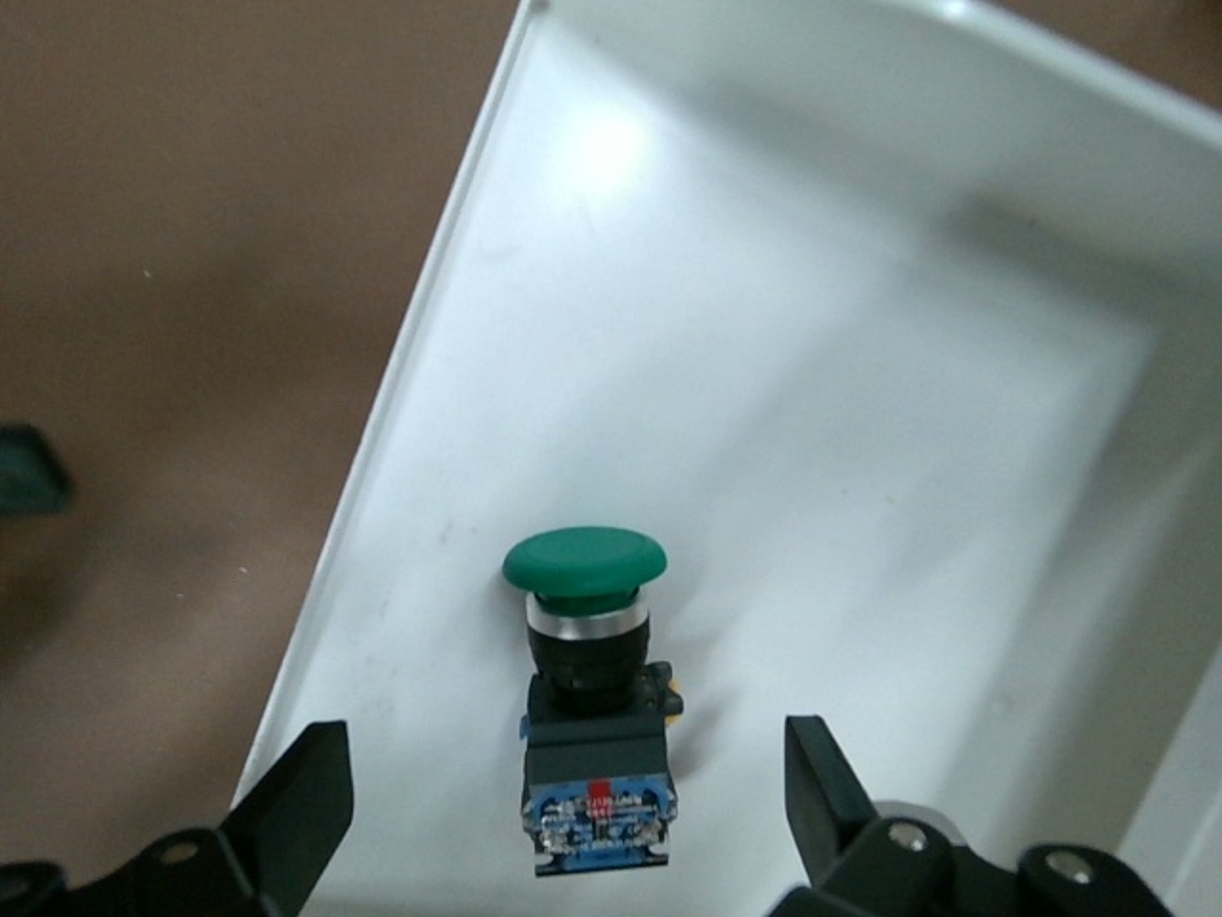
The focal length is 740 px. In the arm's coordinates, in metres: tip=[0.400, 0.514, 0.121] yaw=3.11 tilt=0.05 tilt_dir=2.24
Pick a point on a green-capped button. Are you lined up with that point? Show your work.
Green-capped button: pixel (587, 566)
Spot straight below the gripper: (569, 673)
Gap right in the image ≈ 0.005 m
Gap up in the image ≈ 0.028 m
Image right, in the arm's axes = (cos(yaw), sin(yaw)) = (cos(3.11), sin(3.11)) = (-1.000, 0.032)
Image up, in the arm's axes = (-sin(yaw), cos(yaw)) = (-0.032, -1.000)
Move = gap right · image right + gap up · image up = 0.005 · (-1.000, 0.032) + 0.028 · (-0.032, -1.000) = (-0.006, -0.028) m
Goal = tip + move = (0.400, 0.514) + (-0.006, -0.028) = (0.394, 0.486) m
Length of the move = √((-0.006)² + (-0.028)²) = 0.029 m
Lined up (within 0.02 m)? 0.029 ≥ 0.02, so no
